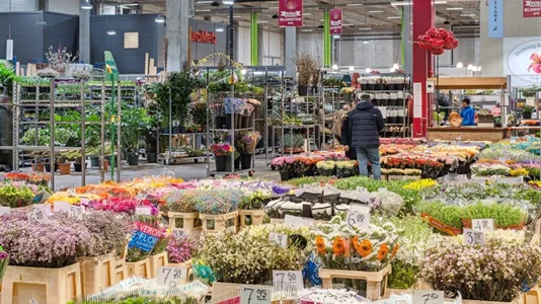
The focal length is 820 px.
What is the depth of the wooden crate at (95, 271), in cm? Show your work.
Endpoints: (87, 256), (87, 296)
Real span ≈ 20.3 cm
Apparent span = 296 - 256 = 40 px
Depth = focal length · real span / apparent span = 820 · 20.3 / 40 = 416.1 cm
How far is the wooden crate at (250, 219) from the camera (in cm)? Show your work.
Endpoints: (239, 218), (266, 218)
Real span ≈ 21.4 cm
Apparent span = 266 - 239 = 27 px
Depth = focal length · real span / apparent span = 820 · 21.4 / 27 = 649.9 cm
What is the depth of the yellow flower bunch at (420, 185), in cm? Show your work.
Endpoints: (403, 188), (436, 181)
Real span ≈ 30.6 cm
Apparent span = √((436 - 403)² + (188 - 181)²) = 34 px
Depth = focal length · real span / apparent span = 820 · 30.6 / 34 = 738.0 cm
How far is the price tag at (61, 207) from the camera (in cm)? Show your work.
Endpoints: (52, 205), (70, 207)
Real span ≈ 12.0 cm
Apparent span = √((70 - 52)² + (207 - 205)²) = 18 px
Depth = focal length · real span / apparent span = 820 · 12.0 / 18 = 546.7 cm
